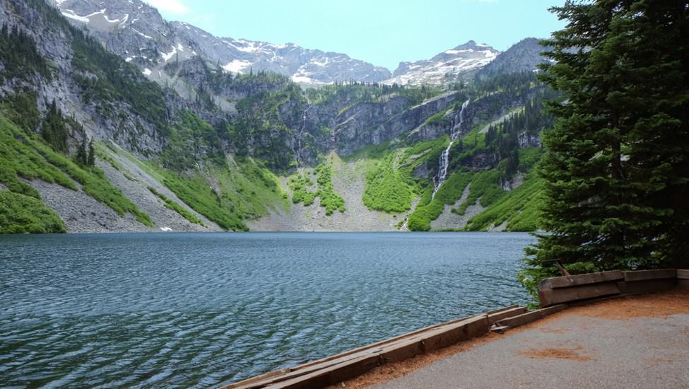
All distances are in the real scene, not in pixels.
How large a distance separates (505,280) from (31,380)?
4004 cm

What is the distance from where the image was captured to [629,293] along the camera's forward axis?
16922 millimetres

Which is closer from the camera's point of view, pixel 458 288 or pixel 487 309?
pixel 487 309

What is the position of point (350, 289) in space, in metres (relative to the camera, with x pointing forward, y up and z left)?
(36.41, -9.16, -0.54)

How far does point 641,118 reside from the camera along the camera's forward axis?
57.5 ft

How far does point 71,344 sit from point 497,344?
19965 mm

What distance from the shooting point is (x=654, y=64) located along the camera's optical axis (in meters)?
18.6

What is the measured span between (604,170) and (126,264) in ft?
176

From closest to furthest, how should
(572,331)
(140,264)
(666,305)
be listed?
(572,331) → (666,305) → (140,264)

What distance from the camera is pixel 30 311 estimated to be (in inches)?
984

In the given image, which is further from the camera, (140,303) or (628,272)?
(140,303)

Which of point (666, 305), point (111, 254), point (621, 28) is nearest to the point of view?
point (666, 305)

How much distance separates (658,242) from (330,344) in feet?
56.6

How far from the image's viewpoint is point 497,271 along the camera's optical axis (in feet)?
158

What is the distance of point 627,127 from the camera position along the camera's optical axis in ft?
62.2

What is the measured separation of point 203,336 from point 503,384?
17.3 m

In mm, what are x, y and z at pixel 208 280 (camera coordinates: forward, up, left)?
(40750, -9263, 14714)

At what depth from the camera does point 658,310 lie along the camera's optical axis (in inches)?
560

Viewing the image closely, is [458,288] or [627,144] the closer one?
[627,144]

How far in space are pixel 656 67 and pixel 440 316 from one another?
18.1 m

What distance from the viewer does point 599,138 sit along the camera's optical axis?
1870cm

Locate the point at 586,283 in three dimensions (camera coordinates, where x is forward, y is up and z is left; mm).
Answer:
(16203, -3804, -10398)

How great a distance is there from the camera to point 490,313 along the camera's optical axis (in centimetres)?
1434
